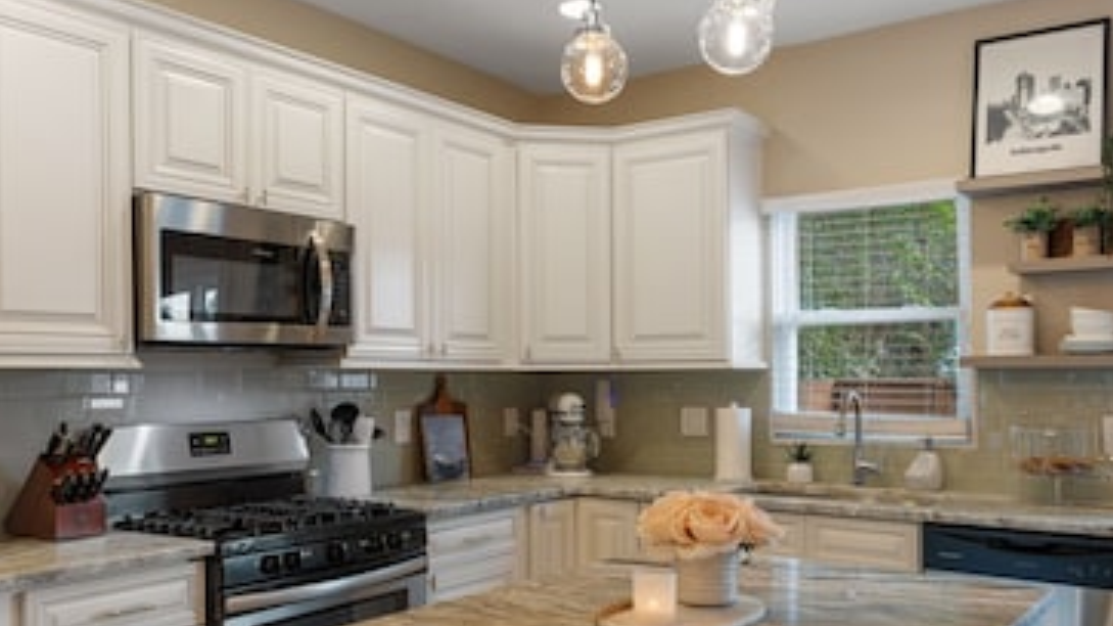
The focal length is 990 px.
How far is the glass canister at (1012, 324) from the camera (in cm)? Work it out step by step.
Opposite edges: (1010, 291), (1010, 357)
Actual size ≈ 23.3 cm
Size in pixels = 357 − 291 = 66 px
Distance from the camera = focal length × actual size ÷ size in pixels = 990 × 23.3 ÷ 66 = 349.5 cm
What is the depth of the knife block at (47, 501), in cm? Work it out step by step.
Opposite edges: (6, 516), (107, 516)
Actual size ≈ 27.6 cm
Size in pixels = 107 − 6 = 101 px
Distance from the camera = focal length × actual size ÷ size in pixels = 990 × 27.6 ÷ 101 = 270.5 cm
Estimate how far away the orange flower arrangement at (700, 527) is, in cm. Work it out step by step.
Opposite edges: (637, 531), (778, 525)
Actual size ≈ 24.7 cm
Size in pixels = √((778 − 637)² + (531 − 525)²) = 141 px
Distance from the camera = focal length × actual size ÷ size in pixels = 990 × 24.7 ÷ 141 = 173.4 cm
